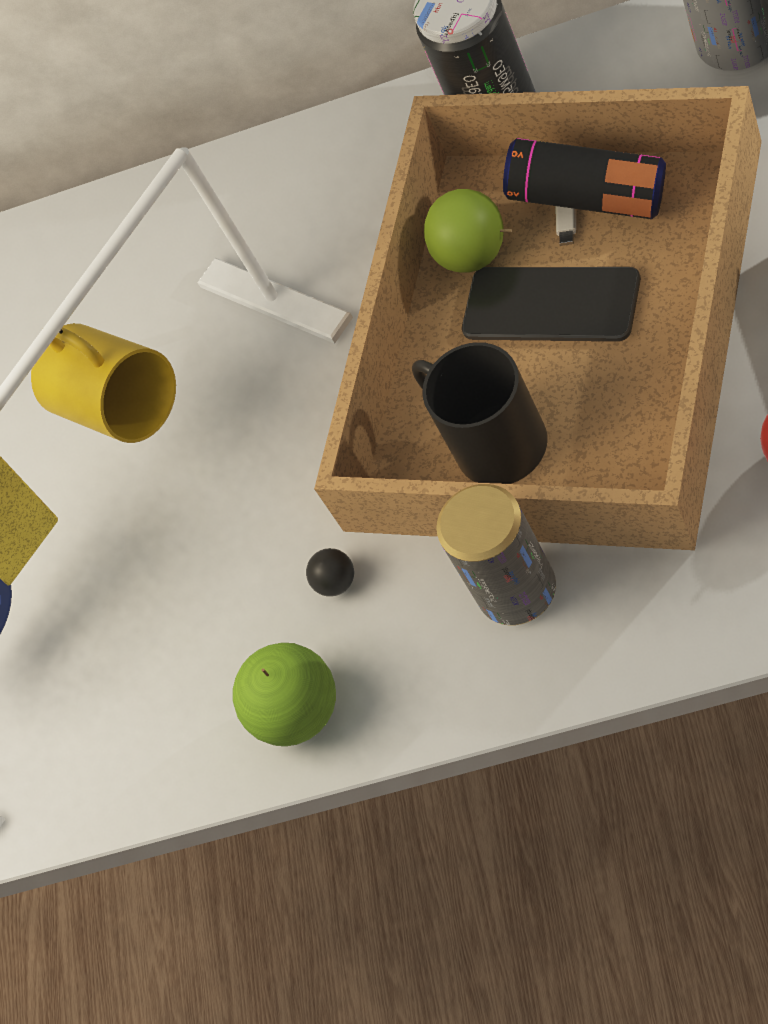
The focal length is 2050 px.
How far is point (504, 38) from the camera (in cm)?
178.6
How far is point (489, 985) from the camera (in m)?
2.248
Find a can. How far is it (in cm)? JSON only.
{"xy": [584, 178], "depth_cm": 174.4}
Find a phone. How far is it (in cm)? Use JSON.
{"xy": [552, 303], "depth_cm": 175.8}
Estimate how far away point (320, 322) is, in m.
1.824
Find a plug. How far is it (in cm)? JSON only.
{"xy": [566, 225], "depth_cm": 179.2}
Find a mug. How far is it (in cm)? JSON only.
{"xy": [476, 397], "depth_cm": 171.5}
